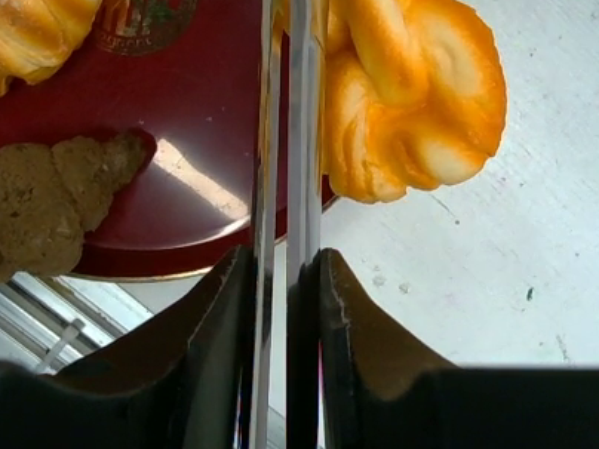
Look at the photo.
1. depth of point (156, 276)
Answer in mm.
about 315 millimeters
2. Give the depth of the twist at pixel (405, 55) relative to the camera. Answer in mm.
about 178 millimeters
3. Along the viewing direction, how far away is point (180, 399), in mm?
about 63 millimeters
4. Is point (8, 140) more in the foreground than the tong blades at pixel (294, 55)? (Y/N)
N
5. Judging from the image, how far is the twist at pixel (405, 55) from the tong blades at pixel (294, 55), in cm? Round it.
about 5 centimeters
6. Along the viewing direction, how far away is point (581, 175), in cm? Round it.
about 32 centimeters
